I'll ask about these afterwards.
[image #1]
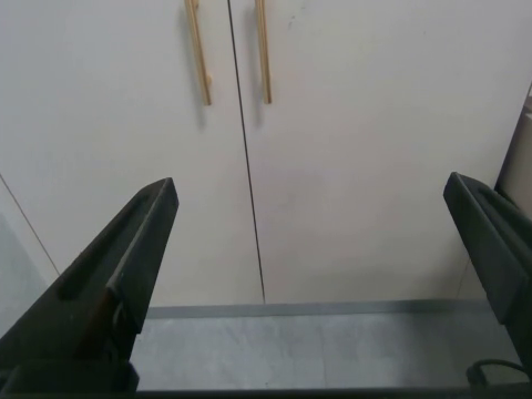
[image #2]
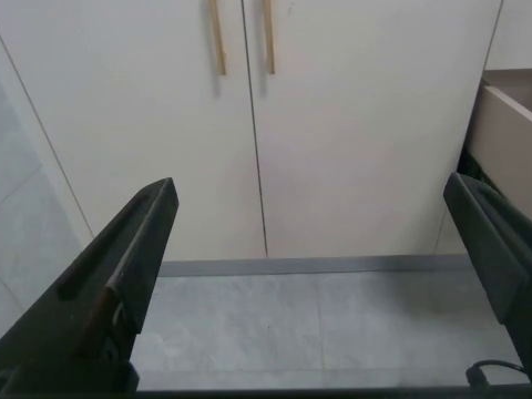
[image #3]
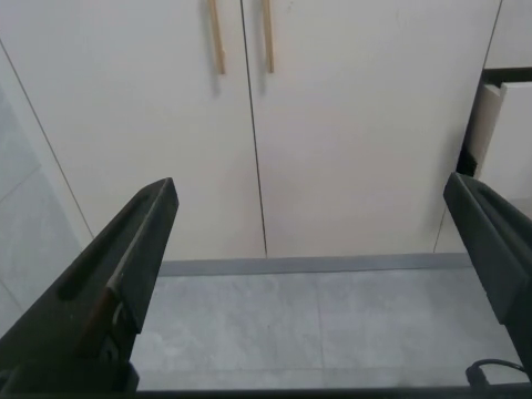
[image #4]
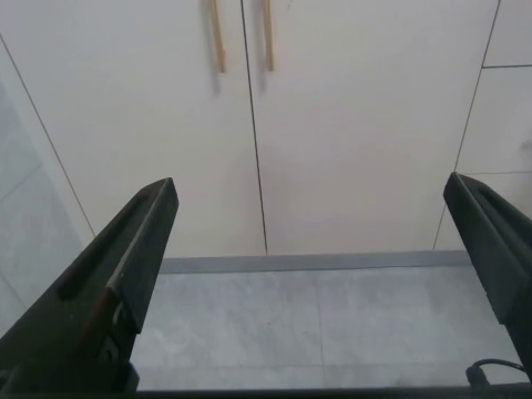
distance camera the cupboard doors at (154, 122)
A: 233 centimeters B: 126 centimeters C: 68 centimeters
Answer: C
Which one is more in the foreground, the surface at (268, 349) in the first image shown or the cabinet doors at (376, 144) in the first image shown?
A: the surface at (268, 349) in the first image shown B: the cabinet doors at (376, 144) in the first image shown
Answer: B
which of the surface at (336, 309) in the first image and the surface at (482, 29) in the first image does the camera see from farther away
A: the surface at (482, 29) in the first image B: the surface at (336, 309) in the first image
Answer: B
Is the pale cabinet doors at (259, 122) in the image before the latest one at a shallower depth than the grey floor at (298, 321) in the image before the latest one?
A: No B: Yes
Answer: B
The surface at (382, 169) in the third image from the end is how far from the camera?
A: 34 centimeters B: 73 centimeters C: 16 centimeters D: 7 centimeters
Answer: B
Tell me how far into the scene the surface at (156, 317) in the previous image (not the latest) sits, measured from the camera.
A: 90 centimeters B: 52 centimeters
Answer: A
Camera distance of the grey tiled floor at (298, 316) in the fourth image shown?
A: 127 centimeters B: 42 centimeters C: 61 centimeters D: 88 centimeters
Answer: D
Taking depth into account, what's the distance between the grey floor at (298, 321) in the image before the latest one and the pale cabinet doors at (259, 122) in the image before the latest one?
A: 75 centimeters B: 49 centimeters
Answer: B
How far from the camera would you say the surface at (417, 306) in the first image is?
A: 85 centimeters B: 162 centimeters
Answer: A
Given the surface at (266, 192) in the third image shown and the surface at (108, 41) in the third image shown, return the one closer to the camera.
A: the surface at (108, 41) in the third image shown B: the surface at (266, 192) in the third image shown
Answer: A
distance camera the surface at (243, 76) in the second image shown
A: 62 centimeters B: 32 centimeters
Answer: A
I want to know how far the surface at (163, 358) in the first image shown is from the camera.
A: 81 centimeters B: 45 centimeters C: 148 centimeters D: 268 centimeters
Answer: A
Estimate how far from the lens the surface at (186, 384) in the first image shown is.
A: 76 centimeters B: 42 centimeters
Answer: A
